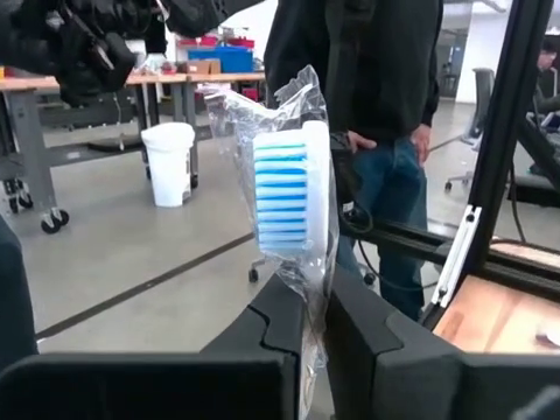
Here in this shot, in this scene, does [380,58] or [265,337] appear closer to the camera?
[265,337]

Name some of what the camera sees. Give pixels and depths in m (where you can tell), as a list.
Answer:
- handle [308, 306]
- toothbrush [282, 191]: 0.088 m

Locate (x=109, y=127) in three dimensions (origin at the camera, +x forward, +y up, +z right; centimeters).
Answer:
(339.4, 74.2, -154.6)

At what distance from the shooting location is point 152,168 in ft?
9.274

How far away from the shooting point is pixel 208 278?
6.629 ft

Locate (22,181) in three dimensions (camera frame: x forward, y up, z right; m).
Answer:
(2.397, 0.183, -1.656)

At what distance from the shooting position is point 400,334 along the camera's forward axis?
6.5 centimetres

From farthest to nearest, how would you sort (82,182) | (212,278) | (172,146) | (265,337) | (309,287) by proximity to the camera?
1. (82,182)
2. (172,146)
3. (212,278)
4. (309,287)
5. (265,337)

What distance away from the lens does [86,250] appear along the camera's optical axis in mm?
2247

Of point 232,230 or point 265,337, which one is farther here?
point 232,230

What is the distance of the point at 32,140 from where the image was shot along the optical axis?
2334 millimetres

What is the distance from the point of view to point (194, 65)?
3.131 metres

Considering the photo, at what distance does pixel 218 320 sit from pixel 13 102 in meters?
1.831

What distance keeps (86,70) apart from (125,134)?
2790 mm

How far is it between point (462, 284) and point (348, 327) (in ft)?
1.775

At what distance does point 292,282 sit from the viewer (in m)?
0.087

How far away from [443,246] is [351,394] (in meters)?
0.588

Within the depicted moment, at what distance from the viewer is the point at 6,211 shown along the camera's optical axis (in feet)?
8.842
